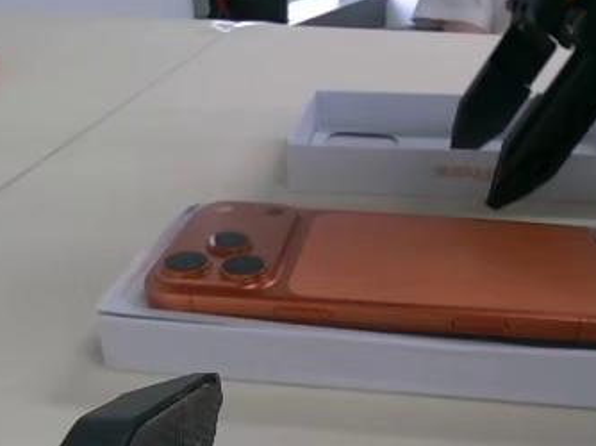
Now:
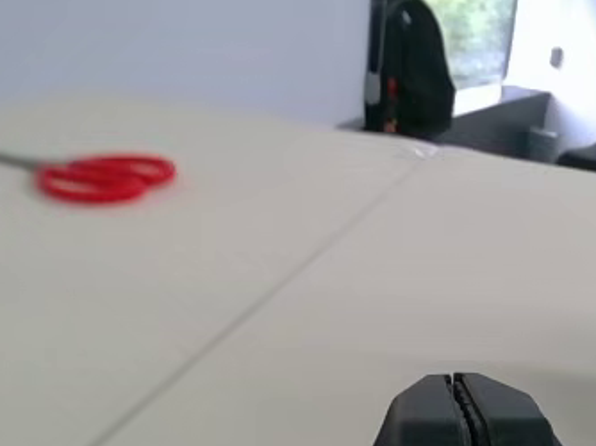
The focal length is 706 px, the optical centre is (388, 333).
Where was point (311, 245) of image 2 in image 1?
[118, 99]
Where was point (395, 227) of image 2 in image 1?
[196, 81]
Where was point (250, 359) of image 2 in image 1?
[65, 171]
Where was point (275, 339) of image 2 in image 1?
[86, 157]
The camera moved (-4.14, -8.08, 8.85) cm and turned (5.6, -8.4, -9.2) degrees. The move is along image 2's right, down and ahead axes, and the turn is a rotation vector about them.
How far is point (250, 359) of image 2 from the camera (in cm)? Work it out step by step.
In image 1: (65, 171)
Lens distortion: small
With the camera's turn undone = (65, 171) rotated by (-5.6, 8.4, 9.2) degrees = (210, 210)
Disparity in y = 210 - 359 = -149 px
Pixels from centre = 210 - 333 = -123 px
Depth = (focal length * move down - pixels from centre * move ahead) / disparity = (706 * (-8.08) - (-123) * 8.85) / (-149) = (-5704.48 - (-1088.55)) / (-149) = -4615.93 / (-149) = 31.0 cm
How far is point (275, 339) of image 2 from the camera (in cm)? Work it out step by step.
In image 1: (86, 157)
Lens distortion: small
With the camera's turn undone = (86, 157) rotated by (-5.6, 8.4, 9.2) degrees = (231, 200)
Disparity in y = 200 - 339 = -139 px
Pixels from centre = 200 - 333 = -133 px
Depth = (focal length * move down - pixels from centre * move ahead) / disparity = (706 * (-8.08) - (-133) * 8.85) / (-139) = (-5704.48 - (-1177.05)) / (-139) = -4527.43 / (-139) = 32.6 cm
